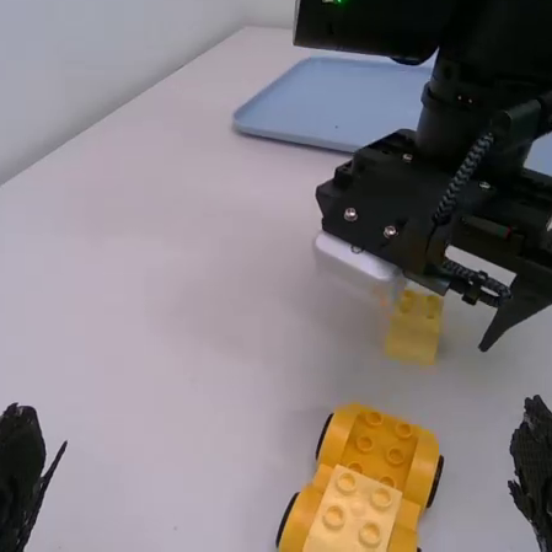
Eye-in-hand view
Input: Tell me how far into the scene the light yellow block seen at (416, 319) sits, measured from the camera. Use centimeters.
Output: Around 31.0 cm.
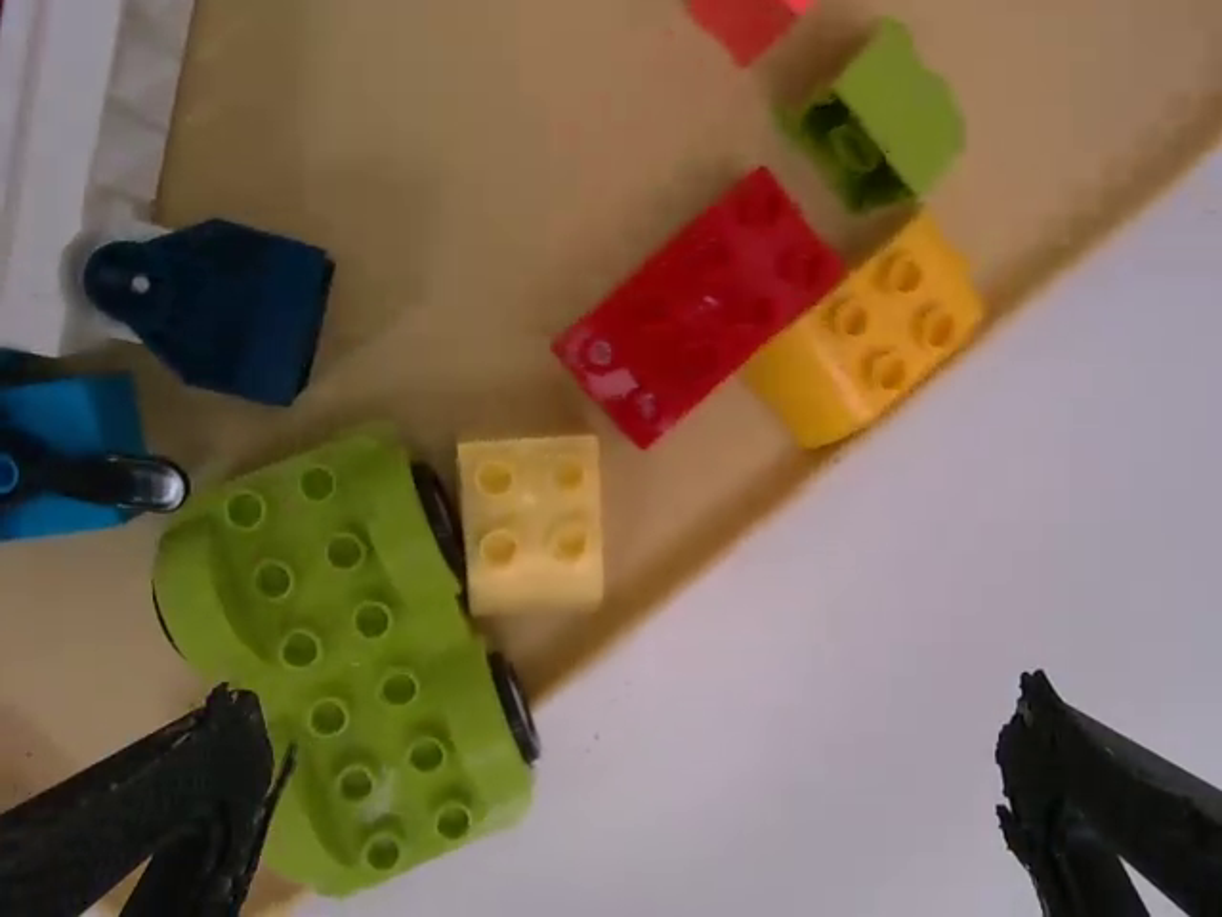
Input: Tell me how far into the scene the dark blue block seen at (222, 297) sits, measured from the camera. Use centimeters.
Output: Around 14.1 cm.
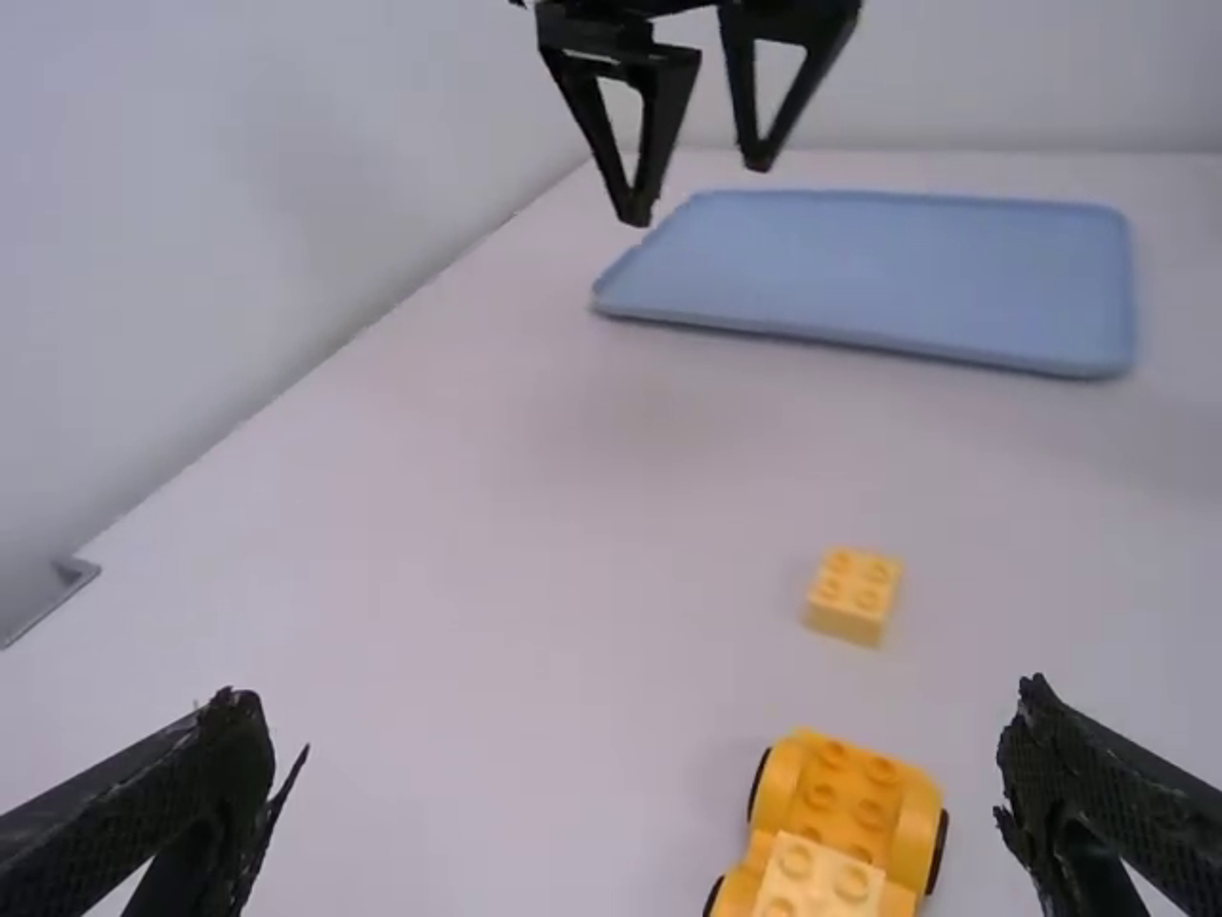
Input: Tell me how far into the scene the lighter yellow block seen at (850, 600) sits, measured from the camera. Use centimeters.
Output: Around 31.5 cm.
